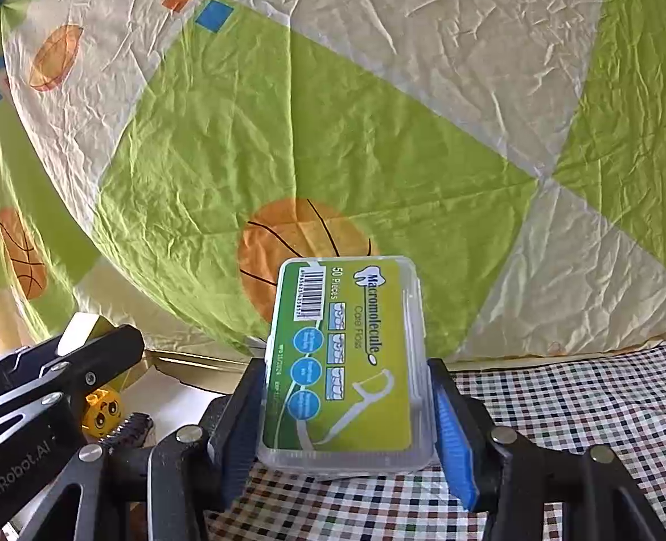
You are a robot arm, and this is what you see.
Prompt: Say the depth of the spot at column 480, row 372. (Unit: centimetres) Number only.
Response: 35

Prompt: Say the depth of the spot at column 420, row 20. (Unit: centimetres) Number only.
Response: 27

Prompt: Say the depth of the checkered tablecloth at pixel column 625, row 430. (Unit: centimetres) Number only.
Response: 20

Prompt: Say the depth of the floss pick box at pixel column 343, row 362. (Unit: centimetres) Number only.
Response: 10

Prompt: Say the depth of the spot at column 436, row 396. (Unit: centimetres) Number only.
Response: 10

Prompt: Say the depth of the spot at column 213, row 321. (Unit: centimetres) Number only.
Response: 39

